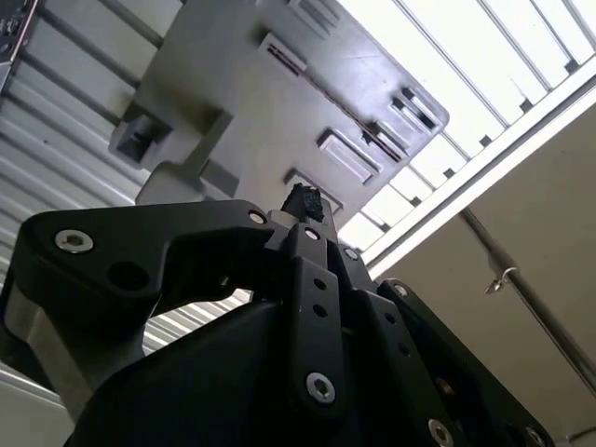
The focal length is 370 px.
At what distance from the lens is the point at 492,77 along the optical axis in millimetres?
295

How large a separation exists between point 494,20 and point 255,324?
30.3 cm

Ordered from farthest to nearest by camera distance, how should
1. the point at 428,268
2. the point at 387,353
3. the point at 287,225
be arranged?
the point at 428,268, the point at 287,225, the point at 387,353

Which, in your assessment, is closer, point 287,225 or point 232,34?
point 287,225

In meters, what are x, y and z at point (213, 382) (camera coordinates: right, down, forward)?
(-0.014, 0.027, 0.063)

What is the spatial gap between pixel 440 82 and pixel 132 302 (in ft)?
0.991

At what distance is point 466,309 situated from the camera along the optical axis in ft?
5.012

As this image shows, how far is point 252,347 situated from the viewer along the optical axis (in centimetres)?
7.3

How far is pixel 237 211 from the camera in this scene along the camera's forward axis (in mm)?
106

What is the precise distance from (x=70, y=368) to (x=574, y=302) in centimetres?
187.2

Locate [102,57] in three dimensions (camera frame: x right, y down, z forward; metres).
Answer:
(-0.155, -0.132, 0.291)

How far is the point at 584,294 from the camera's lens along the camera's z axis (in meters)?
1.471

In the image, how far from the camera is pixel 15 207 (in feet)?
1.189

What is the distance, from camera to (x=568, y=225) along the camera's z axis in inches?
51.59

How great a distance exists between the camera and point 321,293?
3.49 inches

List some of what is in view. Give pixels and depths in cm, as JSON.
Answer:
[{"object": "tray", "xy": [243, 113], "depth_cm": 30.6}]

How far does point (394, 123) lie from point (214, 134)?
0.487ft

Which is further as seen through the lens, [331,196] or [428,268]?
[428,268]
